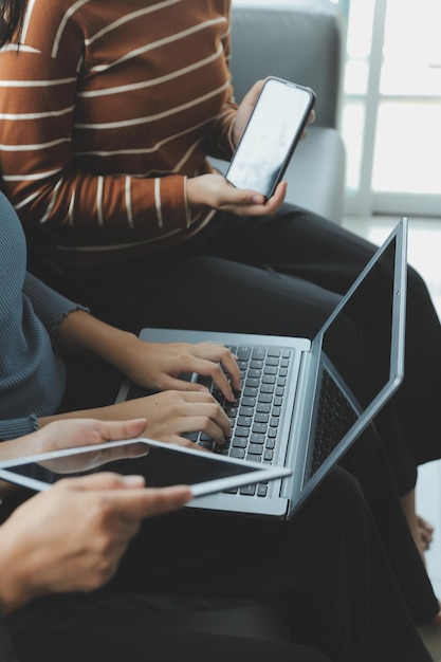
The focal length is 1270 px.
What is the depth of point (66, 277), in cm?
163.5
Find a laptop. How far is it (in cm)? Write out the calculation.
Pixel: (306, 389)
Opposite edges: (204, 508), (405, 220)
Size in pixels = √((405 - 204)² + (508 - 220)²) = 351 px
Physical size ≈ 38.8 cm
Depth = focal length × physical size / size in pixels = 1270 × 38.8 / 351 = 140.4 cm
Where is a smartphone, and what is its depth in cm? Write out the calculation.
Pixel: (271, 135)
Opposite edges: (246, 187), (295, 84)
Size in pixels = √((295 - 246)² + (187 - 84)²) = 114 px
Physical size ≈ 14.0 cm
Depth = focal length × physical size / size in pixels = 1270 × 14.0 / 114 = 156.0 cm
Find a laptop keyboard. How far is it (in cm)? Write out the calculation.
Pixel: (250, 407)
Opposite edges: (231, 492), (264, 348)
Size in pixels = √((264 - 231)² + (492 - 348)²) = 148 px
Physical size ≈ 16.8 cm
Depth = focal length × physical size / size in pixels = 1270 × 16.8 / 148 = 144.2 cm
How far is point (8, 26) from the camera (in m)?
1.427
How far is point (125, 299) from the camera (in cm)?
159.5
